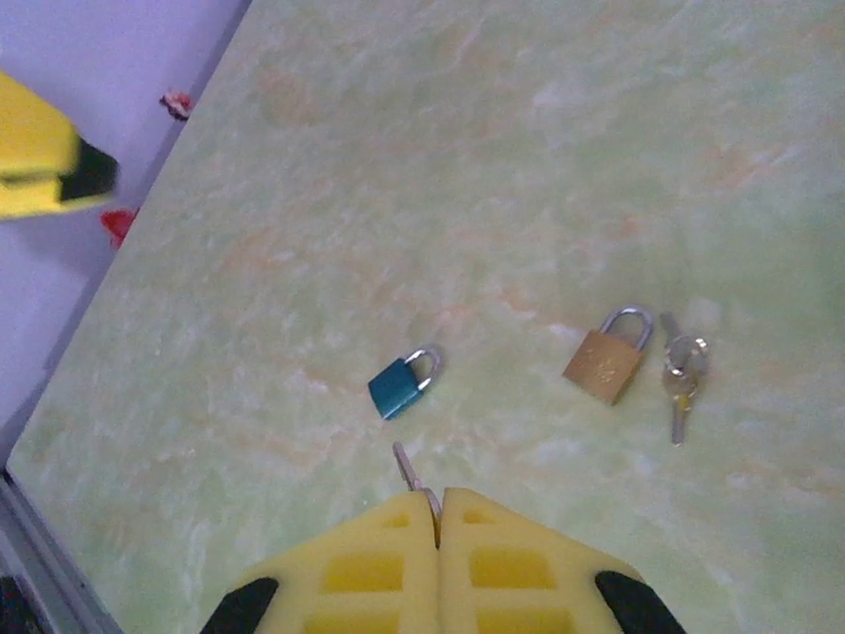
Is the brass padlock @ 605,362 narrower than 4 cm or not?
yes
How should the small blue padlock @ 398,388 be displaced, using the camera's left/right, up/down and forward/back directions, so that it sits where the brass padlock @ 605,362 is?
right by 8.9 cm, up by 1.8 cm, back by 5.3 cm
